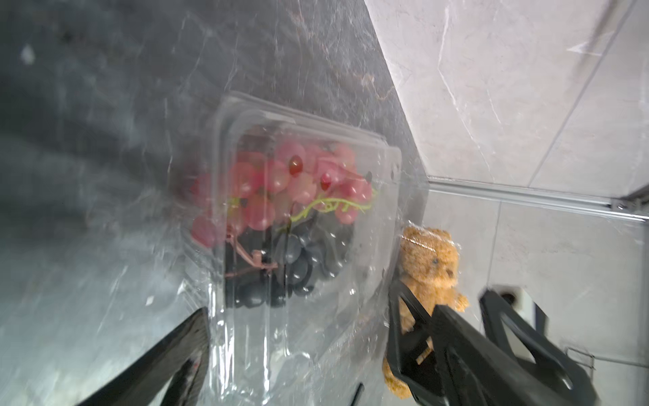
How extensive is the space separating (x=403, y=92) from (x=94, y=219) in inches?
16.57

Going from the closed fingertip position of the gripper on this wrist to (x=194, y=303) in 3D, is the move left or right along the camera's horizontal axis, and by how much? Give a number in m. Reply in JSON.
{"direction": "left", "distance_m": 0.081}

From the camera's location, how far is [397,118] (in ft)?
1.227

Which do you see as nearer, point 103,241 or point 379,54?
point 103,241

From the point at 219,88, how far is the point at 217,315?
0.457ft

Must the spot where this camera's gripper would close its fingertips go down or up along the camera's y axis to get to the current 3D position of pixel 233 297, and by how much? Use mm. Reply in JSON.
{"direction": "down", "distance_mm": 20}

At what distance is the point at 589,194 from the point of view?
1.684 feet

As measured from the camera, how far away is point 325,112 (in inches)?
8.62

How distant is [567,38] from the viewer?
9.60 inches

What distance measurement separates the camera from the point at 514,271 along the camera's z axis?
1.868 ft

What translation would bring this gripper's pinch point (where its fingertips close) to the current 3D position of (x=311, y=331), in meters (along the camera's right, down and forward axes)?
(-0.014, 0.096, 0.162)

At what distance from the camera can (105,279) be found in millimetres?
106

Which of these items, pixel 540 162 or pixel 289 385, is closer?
pixel 289 385

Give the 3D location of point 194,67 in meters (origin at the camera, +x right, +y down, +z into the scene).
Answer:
(-0.070, -0.064, 0.123)

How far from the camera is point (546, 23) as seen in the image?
0.238 meters

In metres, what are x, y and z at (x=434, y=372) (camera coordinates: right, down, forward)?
(0.098, 0.147, 0.199)

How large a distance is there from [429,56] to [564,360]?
1.075 ft

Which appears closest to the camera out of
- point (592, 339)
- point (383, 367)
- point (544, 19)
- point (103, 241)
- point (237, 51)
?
point (103, 241)

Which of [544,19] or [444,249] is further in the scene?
[444,249]

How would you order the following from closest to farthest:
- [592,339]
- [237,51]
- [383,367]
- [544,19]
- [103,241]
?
[103,241] < [237,51] < [544,19] < [383,367] < [592,339]

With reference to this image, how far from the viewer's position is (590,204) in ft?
1.695

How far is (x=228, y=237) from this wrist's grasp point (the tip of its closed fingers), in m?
0.091

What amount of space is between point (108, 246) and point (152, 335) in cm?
5.5

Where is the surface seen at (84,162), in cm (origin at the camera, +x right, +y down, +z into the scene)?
(-10.0, -1.2, 9.5)

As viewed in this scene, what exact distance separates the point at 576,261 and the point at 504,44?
538 millimetres

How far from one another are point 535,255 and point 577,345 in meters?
0.177

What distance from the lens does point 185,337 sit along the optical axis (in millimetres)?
77
